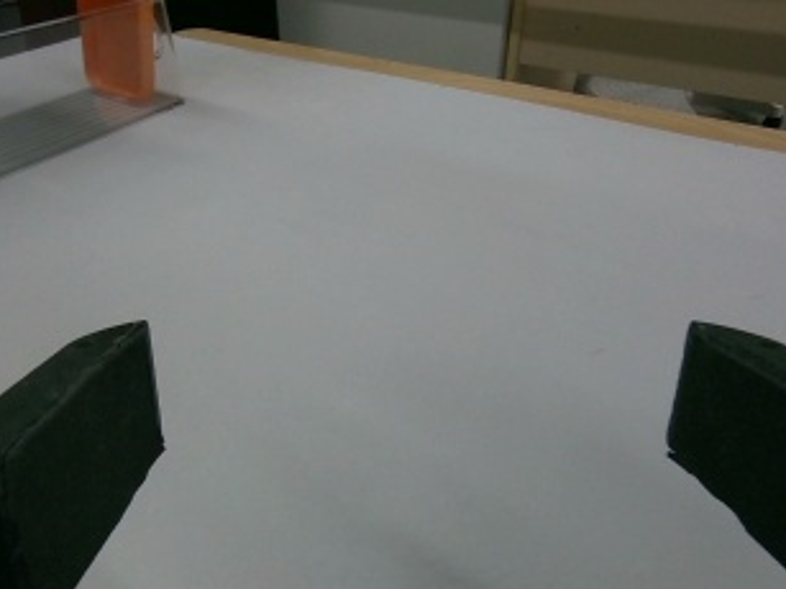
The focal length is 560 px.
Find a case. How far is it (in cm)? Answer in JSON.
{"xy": [121, 47], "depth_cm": 37.3}
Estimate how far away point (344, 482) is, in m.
0.169
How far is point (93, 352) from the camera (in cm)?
8.0
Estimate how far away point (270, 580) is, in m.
0.148
